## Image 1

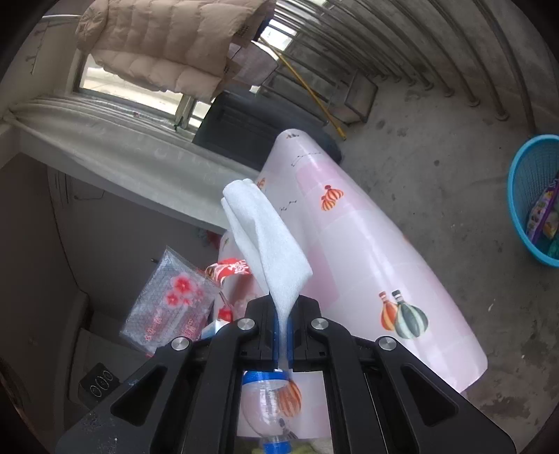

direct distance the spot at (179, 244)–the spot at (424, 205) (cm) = 214.0
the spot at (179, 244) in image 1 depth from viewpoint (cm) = 206.2
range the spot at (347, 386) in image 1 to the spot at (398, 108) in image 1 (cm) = 114.0
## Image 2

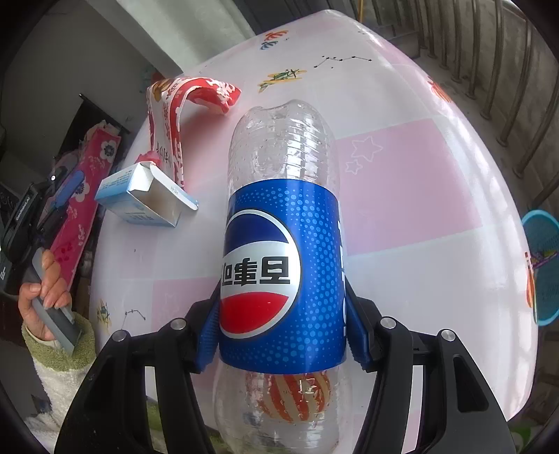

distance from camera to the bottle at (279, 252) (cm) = 8.3
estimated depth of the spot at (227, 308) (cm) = 8.4
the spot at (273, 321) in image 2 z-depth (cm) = 7.4
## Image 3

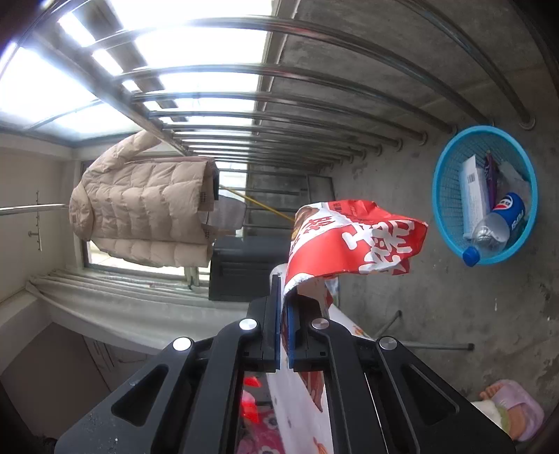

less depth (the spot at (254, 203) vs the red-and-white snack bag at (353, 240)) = red-and-white snack bag at (353, 240)
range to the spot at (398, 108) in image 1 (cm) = 81.2
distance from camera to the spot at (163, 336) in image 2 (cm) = 6.6
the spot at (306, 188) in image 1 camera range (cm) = 35.9
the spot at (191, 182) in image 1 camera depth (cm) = 104.8
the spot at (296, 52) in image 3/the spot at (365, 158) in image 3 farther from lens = spot at (365, 158) in image 3
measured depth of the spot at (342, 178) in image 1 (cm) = 32.2
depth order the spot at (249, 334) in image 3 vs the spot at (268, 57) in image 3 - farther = spot at (268, 57) in image 3
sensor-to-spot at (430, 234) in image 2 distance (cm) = 10.4
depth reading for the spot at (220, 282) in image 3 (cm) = 119.6
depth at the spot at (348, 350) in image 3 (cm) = 6.1
